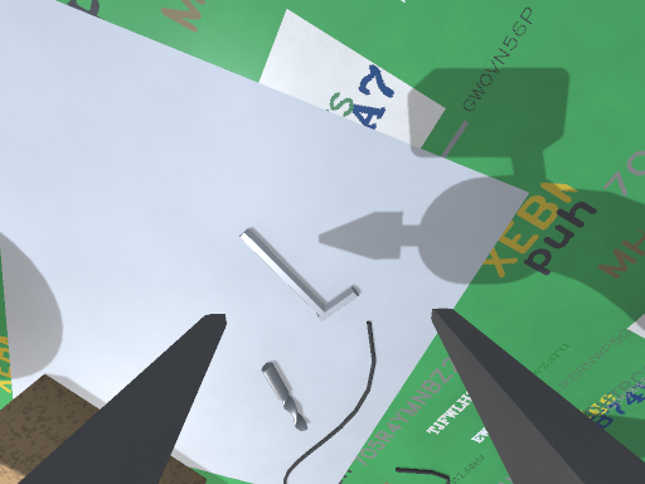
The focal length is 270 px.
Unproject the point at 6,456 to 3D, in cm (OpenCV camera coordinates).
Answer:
(-22.0, 14.9, 18.8)

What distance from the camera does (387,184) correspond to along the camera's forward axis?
0.162 metres

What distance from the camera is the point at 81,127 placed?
0.157 m

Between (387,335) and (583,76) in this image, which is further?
(387,335)

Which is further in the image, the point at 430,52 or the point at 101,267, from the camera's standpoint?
the point at 101,267

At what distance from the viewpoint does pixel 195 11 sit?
0.443 ft

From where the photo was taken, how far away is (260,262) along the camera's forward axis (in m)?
0.184

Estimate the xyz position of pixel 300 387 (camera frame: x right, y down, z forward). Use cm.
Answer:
(-1.8, 12.1, 22.4)

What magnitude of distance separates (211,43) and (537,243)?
22.4 centimetres

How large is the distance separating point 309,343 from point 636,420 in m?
0.281

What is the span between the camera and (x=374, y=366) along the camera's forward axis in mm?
209

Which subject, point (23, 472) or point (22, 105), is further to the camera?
point (23, 472)

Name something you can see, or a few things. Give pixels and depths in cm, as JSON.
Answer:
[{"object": "box", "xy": [49, 427], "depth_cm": 21.2}, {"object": "hex key", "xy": [295, 281], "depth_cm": 18.0}]

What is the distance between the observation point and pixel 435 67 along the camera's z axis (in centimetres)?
14.0

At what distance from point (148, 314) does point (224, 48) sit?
18.6 cm

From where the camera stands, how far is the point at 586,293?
0.602 ft

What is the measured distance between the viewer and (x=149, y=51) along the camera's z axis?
5.57 inches

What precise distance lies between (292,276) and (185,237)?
0.076m
